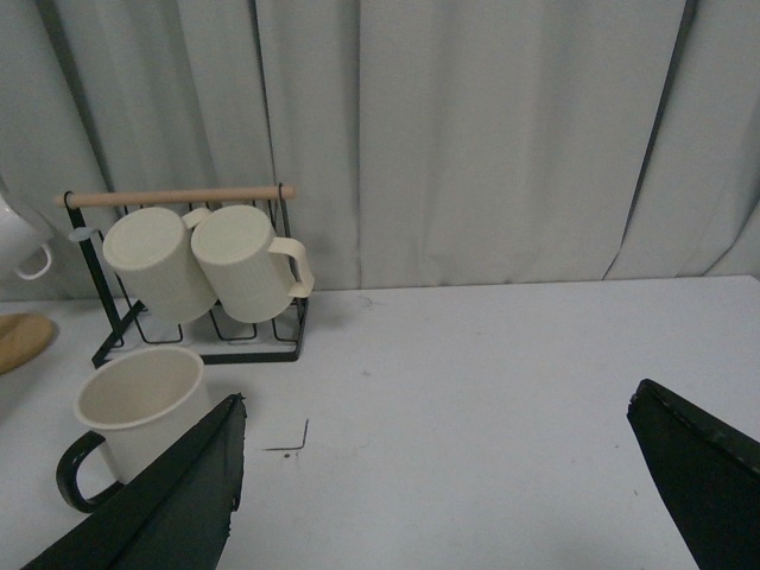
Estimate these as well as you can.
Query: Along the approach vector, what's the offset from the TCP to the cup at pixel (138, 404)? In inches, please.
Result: 9.1
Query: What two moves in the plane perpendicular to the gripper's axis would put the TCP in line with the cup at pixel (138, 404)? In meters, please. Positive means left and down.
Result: 0.222, 0.224
